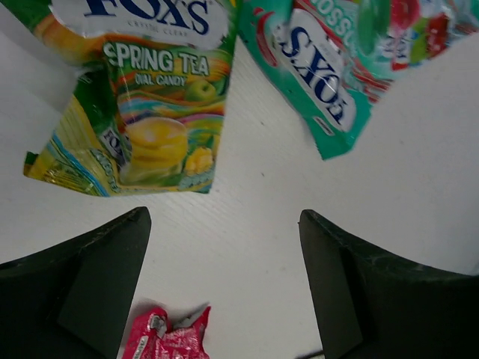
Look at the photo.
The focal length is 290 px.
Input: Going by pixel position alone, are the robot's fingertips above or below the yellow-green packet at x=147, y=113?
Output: In the shot, the robot's fingertips are below the yellow-green packet at x=147, y=113.
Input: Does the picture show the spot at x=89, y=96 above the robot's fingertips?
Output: Yes.
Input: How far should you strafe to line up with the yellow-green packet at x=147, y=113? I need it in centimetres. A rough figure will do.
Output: Should be 4 cm left.
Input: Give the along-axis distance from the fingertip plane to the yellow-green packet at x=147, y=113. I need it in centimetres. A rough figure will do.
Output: Still 5 cm.
